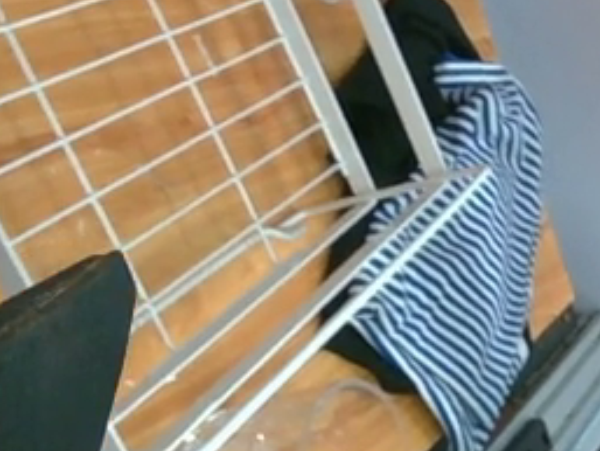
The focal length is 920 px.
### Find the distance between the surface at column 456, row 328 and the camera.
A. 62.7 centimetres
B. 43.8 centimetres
A

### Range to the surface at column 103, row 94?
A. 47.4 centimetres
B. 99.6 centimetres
A

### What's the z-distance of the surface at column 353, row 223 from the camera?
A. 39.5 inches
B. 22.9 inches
B

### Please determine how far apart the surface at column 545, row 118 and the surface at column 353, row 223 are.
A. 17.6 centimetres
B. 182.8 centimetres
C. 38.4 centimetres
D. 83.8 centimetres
C

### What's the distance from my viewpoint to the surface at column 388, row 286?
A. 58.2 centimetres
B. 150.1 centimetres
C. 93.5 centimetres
A

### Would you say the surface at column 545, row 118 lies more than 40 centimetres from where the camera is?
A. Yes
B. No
A

